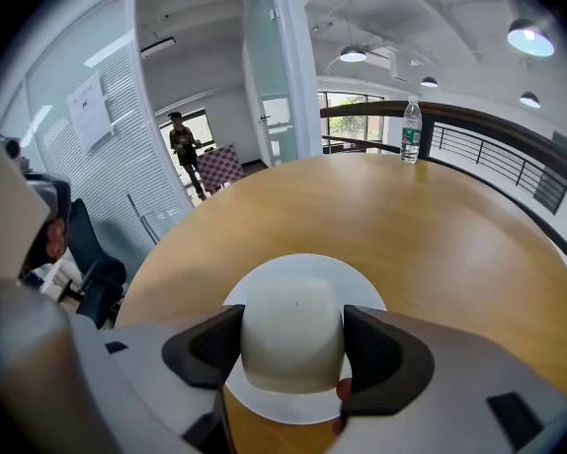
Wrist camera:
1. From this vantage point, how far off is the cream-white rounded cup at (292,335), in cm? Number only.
6.2
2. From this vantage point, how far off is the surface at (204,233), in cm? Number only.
27.4
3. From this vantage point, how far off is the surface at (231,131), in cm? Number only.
330.0
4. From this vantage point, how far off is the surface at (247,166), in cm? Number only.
381.6
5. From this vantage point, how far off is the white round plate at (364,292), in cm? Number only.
11.8
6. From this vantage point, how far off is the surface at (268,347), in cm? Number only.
6.1
